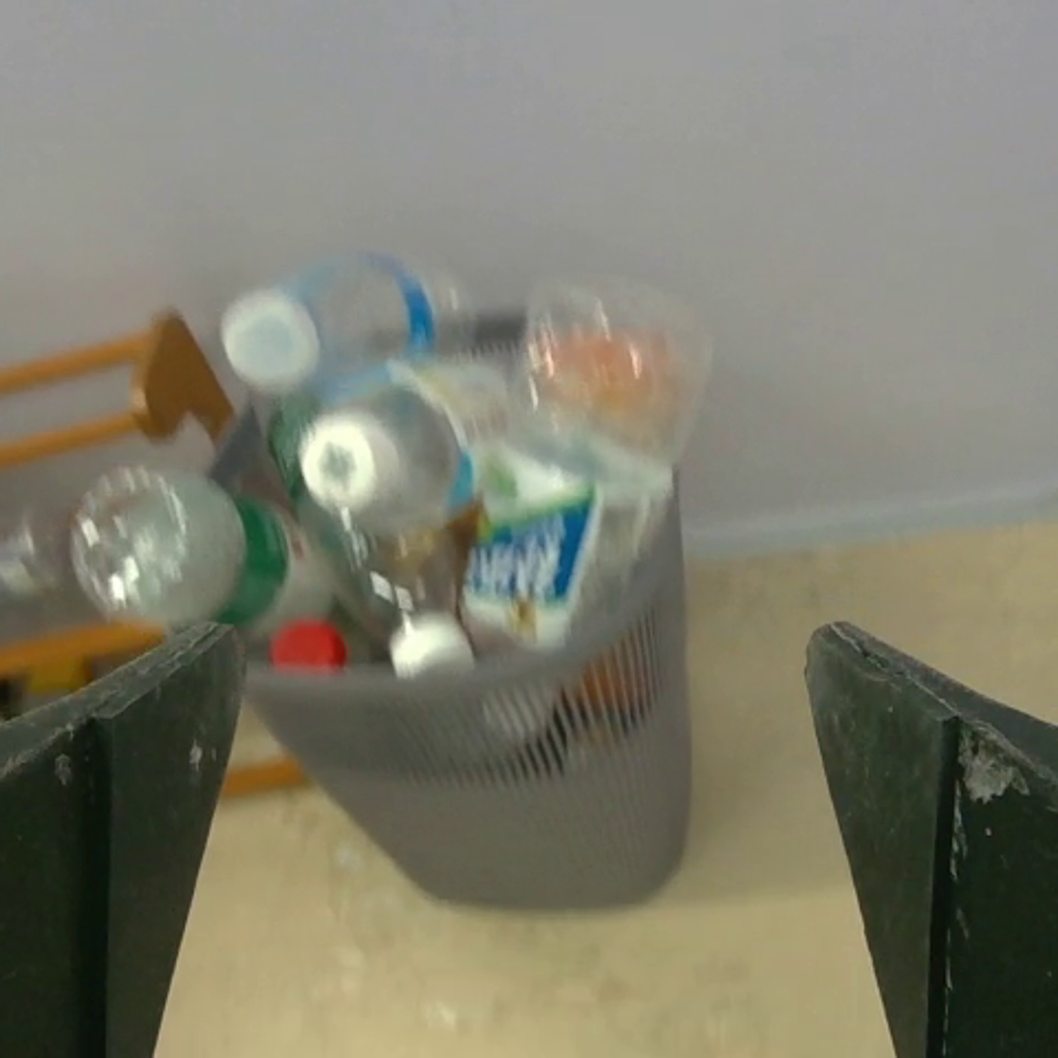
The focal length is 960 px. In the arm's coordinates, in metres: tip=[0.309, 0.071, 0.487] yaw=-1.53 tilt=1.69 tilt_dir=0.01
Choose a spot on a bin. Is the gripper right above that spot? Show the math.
Bin: pixel (505, 770)
Going straight down, the gripper lands: below the picture
Error right in the picture ≈ -0.070 m
Error up in the picture ≈ 0.147 m
Picture right, in the arm's axes = (cos(yaw), sin(yaw)) = (cos(-1.53), sin(-1.53)) = (0.041, -0.999)
Picture up, in the arm's axes = (-sin(yaw), cos(yaw)) = (0.999, 0.041)
Move = error right × picture right + error up × picture up = -0.070 × (0.041, -0.999) + 0.147 × (0.999, 0.041) = (0.144, 0.076) m
New position = tip + move = (0.309, 0.071) + (0.144, 0.076) = (0.453, 0.147) m
Length of the move = √(0.144² + 0.076²) = 0.163 m
Lined up (within 0.02 m)? 0.163 ≥ 0.02, so no
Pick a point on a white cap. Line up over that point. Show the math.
White cap: pixel (272, 340)
Going straight down, the gripper lands: below the picture
Error right in the picture ≈ -0.105 m
Error up in the picture ≈ 0.199 m
Picture right, in the arm's axes = (cos(yaw), sin(yaw)) = (cos(-1.53), sin(-1.53)) = (0.041, -0.999)
Picture up, in the arm's axes = (-sin(yaw), cos(yaw)) = (0.999, 0.041)
Move = error right × picture right + error up × picture up = -0.105 × (0.041, -0.999) + 0.199 × (0.999, 0.041) = (0.194, 0.113) m
New position = tip + move = (0.309, 0.071) + (0.194, 0.113) = (0.503, 0.184) m
Length of the move = √(0.194² + 0.113²) = 0.225 m
Lined up to begin with (within 0.02 m)? 0.225 ≥ 0.02, so no
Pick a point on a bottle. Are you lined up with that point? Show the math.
Bottle: pixel (195, 552)
Going straight down, the gripper lands: below the picture
Error right in the picture ≈ -0.156 m
Error up in the picture ≈ 0.164 m
Picture right, in the arm's axes = (cos(yaw), sin(yaw)) = (cos(-1.53), sin(-1.53)) = (0.041, -0.999)
Picture up, in the arm's axes = (-sin(yaw), cos(yaw)) = (0.999, 0.041)
Move = error right × picture right + error up × picture up = -0.156 × (0.041, -0.999) + 0.164 × (0.999, 0.041) = (0.157, 0.163) m
New position = tip + move = (0.309, 0.071) + (0.157, 0.163) = (0.466, 0.234) m
Length of the move = √(0.157² + 0.163²) = 0.226 m
Lined up (within 0.02 m)? 0.226 ≥ 0.02, so no
